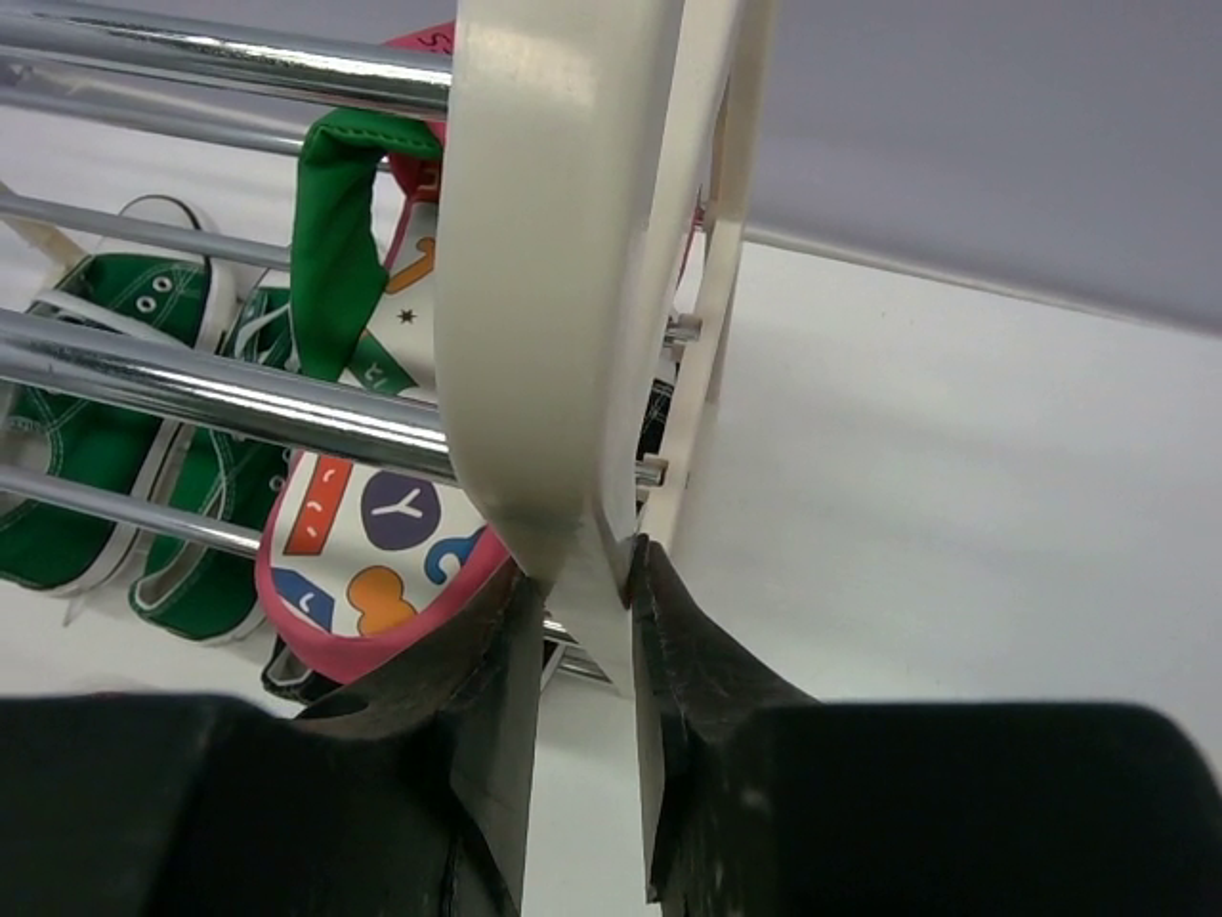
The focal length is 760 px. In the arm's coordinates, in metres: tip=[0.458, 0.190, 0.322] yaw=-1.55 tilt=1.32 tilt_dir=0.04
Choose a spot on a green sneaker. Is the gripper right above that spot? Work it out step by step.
Green sneaker: at (142, 291)
Spot straight below the gripper: (588, 561)
Error right in the image ≈ -0.282 m
Error up in the image ≈ 0.232 m
Image right, in the arm's axes = (cos(yaw), sin(yaw)) = (cos(-1.55), sin(-1.55)) = (0.021, -1.000)
Image up, in the arm's axes = (-sin(yaw), cos(yaw)) = (1.000, 0.021)
Move = error right × image right + error up × image up = -0.282 × (0.021, -1.000) + 0.232 × (1.000, 0.021) = (0.226, 0.287) m
Target = tip + move = (0.458, 0.190) + (0.226, 0.287) = (0.684, 0.477) m
Distance to move = √(0.226² + 0.287²) = 0.365 m
Lined up (within 0.02 m)? 0.365 ≥ 0.02, so no
